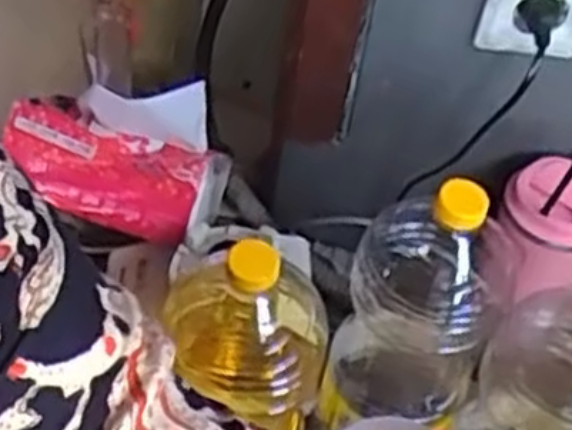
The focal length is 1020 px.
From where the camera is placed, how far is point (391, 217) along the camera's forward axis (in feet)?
2.37

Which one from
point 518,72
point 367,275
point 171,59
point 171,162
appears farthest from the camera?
point 171,59

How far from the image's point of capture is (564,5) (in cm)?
74.4

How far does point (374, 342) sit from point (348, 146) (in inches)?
7.94

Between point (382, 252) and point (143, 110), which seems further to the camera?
point (143, 110)

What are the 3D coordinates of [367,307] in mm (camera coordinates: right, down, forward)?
(55, 63, 708)

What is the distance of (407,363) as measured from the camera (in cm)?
82.3

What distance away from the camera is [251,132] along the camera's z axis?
39.09 inches

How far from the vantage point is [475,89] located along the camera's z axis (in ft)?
2.64

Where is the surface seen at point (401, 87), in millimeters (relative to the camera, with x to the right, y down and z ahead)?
(95, -105, 854)

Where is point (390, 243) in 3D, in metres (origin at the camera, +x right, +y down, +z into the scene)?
(0.073, 0.020, 0.733)

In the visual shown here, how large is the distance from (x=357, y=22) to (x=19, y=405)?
22.93 inches

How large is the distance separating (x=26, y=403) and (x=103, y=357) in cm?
2.5

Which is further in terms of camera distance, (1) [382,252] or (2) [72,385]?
(1) [382,252]

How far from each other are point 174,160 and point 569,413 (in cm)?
38.0

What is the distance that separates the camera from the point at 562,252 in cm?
80.9

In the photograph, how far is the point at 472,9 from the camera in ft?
2.51

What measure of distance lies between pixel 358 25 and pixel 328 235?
225 mm

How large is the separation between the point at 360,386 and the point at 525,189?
0.20 meters

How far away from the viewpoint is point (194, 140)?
86.2 centimetres

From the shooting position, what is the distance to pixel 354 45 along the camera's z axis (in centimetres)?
77.1

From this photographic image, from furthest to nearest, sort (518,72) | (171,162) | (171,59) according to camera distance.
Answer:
(171,59) > (171,162) > (518,72)

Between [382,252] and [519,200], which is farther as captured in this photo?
[519,200]
